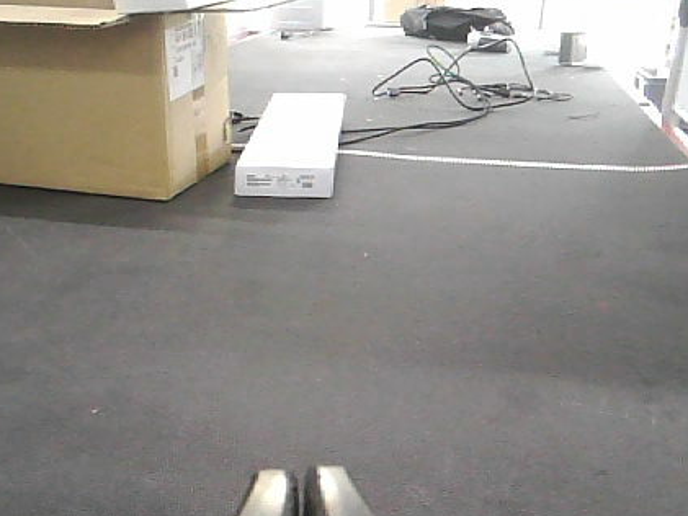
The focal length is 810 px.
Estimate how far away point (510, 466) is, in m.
0.562
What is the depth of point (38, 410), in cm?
62.5
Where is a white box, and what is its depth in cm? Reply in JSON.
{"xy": [290, 155], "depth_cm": 117.2}
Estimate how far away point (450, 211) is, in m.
1.096
